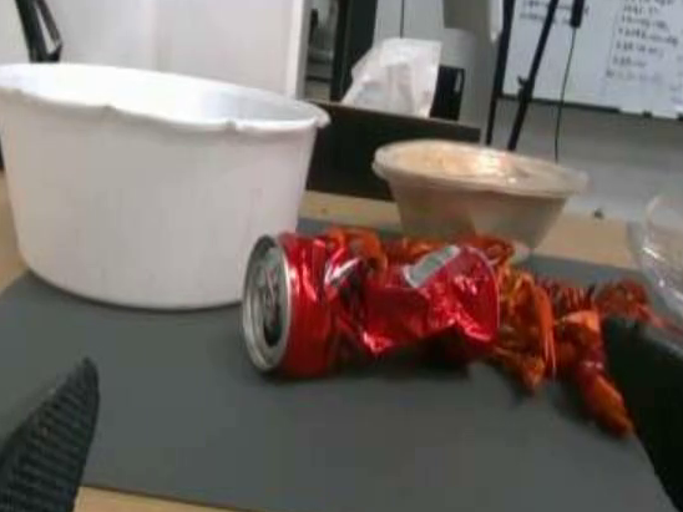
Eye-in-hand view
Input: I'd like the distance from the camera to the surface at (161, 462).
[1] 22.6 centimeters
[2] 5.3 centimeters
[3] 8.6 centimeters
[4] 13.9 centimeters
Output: [1]
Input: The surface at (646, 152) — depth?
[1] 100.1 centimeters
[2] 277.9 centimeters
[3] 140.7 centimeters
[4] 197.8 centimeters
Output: [2]
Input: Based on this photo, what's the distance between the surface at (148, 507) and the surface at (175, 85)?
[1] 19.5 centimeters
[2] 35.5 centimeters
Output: [2]
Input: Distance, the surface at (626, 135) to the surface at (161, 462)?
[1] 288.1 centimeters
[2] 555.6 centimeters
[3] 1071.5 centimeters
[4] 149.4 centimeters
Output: [1]
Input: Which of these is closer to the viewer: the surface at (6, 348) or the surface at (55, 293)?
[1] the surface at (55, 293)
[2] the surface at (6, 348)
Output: [2]
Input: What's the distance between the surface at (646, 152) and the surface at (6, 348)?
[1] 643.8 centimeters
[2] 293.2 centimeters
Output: [2]
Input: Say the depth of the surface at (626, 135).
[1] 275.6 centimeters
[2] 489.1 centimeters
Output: [1]
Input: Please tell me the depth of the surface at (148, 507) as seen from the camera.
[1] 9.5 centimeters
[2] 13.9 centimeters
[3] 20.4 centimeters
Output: [3]
